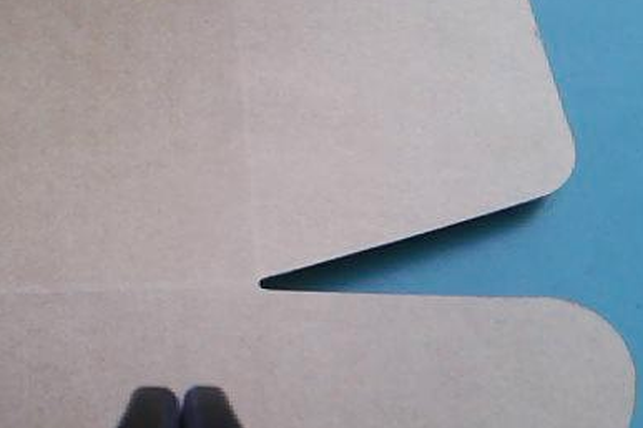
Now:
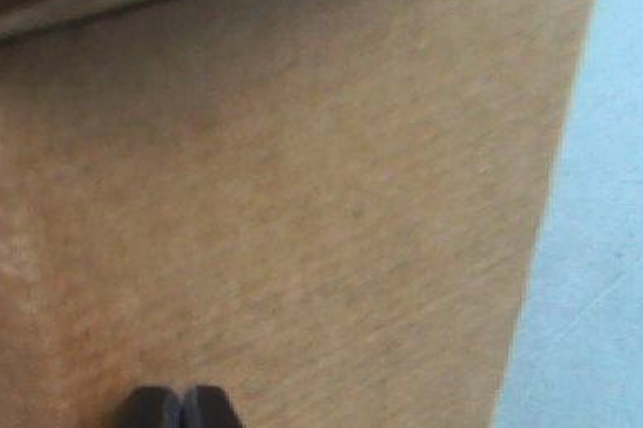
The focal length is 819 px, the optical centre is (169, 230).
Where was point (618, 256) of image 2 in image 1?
out of view
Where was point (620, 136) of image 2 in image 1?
out of view
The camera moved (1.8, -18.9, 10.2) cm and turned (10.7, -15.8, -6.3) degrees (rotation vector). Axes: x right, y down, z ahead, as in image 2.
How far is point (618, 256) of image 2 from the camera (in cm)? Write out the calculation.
Match in image 1: out of view, so can't triangulate
Estimated depth ≈ 27.7 cm
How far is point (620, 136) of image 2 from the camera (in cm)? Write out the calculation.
Match in image 1: out of view, so can't triangulate
Estimated depth ≈ 30.6 cm
